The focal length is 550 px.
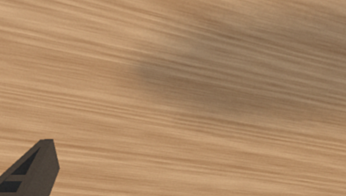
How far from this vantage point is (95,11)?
0.577 ft

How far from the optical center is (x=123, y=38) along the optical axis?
185mm

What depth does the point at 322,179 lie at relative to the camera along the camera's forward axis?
0.26m

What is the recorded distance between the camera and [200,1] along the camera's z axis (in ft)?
0.57

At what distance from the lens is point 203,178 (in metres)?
0.25

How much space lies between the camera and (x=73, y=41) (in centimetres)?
18.5

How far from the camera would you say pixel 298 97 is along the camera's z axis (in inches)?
8.38

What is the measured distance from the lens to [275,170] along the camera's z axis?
25.0 cm
